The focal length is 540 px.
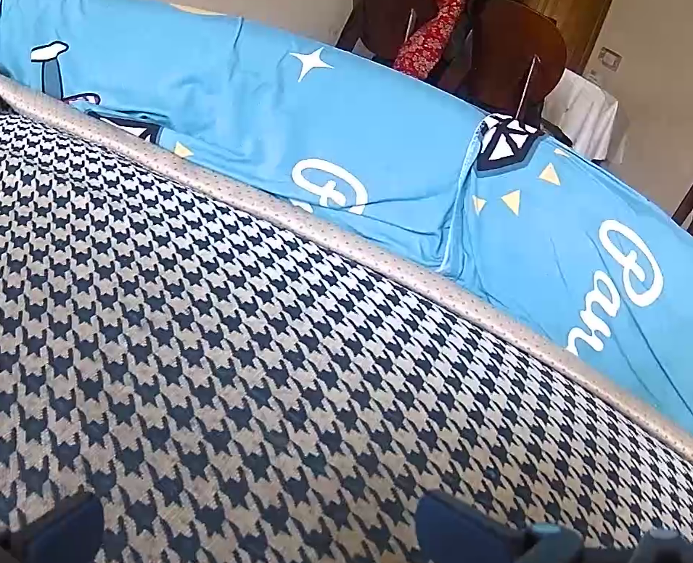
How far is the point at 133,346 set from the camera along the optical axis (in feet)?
0.993

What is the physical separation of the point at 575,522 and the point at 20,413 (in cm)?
33.7

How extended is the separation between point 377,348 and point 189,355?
5.33 inches

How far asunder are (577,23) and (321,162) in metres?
4.098

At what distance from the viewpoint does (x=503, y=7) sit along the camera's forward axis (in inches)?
52.94

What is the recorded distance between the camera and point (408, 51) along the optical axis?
148.7 cm

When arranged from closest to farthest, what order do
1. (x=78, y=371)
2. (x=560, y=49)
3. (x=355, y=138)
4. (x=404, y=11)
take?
(x=78, y=371) < (x=355, y=138) < (x=560, y=49) < (x=404, y=11)

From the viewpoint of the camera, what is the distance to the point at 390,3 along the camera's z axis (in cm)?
159.0

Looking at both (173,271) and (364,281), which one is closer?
(173,271)

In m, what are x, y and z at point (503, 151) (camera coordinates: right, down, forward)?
(0.148, -0.124, 0.482)

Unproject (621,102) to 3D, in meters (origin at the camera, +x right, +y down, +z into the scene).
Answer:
(2.062, -1.389, 3.512)

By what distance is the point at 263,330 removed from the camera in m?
0.356

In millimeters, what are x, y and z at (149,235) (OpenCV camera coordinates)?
(-154, -40, 407)

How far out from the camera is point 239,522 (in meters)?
0.230

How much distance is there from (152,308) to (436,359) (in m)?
0.206

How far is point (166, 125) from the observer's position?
1.762ft

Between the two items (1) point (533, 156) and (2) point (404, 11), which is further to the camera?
(2) point (404, 11)

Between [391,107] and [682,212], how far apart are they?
90.50 inches

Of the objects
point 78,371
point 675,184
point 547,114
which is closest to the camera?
point 78,371

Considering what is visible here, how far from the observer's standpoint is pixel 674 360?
0.457 meters

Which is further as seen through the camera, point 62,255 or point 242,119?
point 242,119

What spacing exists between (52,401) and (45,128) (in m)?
0.420

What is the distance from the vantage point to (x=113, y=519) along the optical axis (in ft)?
0.661
